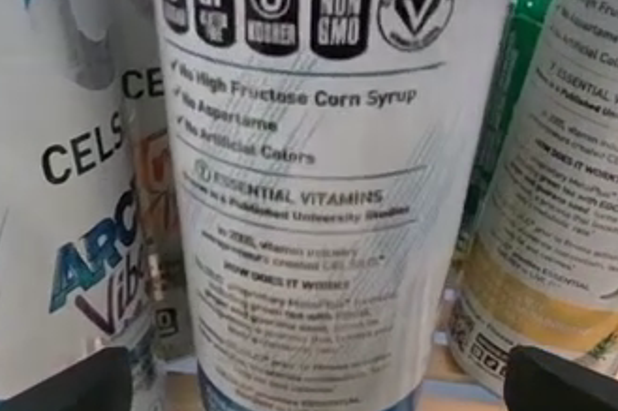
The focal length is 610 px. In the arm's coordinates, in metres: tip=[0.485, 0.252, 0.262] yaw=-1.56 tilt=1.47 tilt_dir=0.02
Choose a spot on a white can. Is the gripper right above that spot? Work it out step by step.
White can: pixel (312, 207)
Where the gripper would land: (318, 373)
Gap right in the image ≈ -0.002 m
Gap up in the image ≈ 0.003 m
Image right, in the arm's axes = (cos(yaw), sin(yaw)) = (cos(-1.56), sin(-1.56)) = (0.011, -1.000)
Image up, in the arm's axes = (-sin(yaw), cos(yaw)) = (1.000, 0.011)
Move = gap right × image right + gap up × image up = -0.002 × (0.011, -1.000) + 0.003 × (1.000, 0.011) = (0.003, 0.002) m
Target = tip + move = (0.485, 0.252) + (0.003, 0.002) = (0.488, 0.254) m
Distance to move = √(0.003² + 0.002²) = 0.004 m
Lined up (within 0.02 m)? 0.004 < 0.02, so yes
